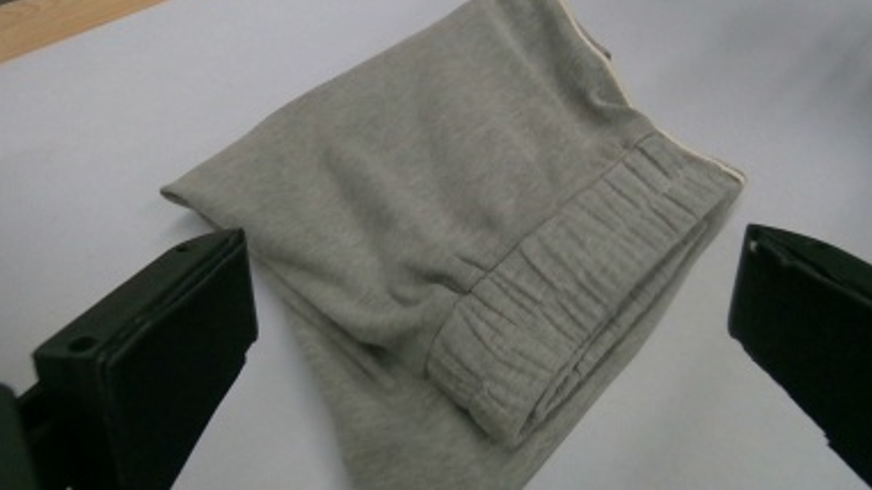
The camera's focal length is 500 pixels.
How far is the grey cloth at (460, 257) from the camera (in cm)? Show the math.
Physical size ≈ 18.4 cm
Endpoints: (310, 356), (656, 130)
Size in the image = √((656 - 310)² + (356 - 130)²) = 413 px
Distance = focal length · physical size / size in the image = 500 · 18.4 / 413 = 22.3 cm
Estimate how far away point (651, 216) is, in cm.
20.8
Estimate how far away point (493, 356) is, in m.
0.171
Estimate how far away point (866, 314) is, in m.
0.060
